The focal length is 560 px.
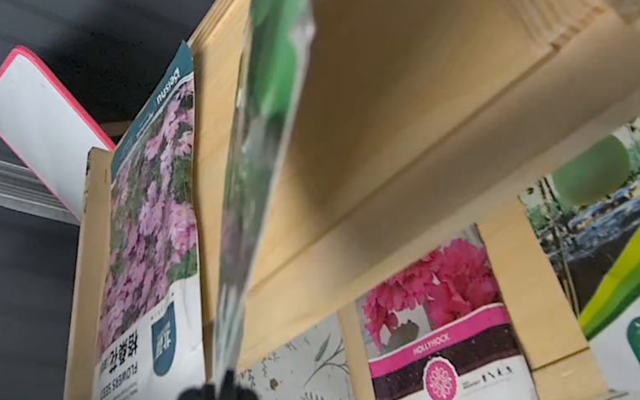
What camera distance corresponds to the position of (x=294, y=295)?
19.4 cm

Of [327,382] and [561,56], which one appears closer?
[561,56]

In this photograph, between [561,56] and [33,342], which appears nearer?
[561,56]

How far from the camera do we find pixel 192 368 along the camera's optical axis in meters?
0.218

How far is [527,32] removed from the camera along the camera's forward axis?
14.2cm

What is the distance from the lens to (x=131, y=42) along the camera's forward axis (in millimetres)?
640

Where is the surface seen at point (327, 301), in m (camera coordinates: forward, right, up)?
(0.183, 0.000, -0.028)

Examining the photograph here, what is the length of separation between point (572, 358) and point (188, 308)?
207mm

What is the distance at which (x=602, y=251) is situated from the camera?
324mm

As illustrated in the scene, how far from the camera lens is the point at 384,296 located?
43.5 cm

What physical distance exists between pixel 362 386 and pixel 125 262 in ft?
0.689

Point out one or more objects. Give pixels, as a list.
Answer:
- green seed bag [271,61]

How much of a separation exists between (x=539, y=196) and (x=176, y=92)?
21.8 centimetres

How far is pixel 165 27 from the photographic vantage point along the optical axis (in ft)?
2.067

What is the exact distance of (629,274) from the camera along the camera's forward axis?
312 millimetres

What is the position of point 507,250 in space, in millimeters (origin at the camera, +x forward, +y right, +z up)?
(367, 107, -24)

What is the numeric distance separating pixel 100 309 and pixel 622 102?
27.9 cm

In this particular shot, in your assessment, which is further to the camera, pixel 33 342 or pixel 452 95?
pixel 33 342
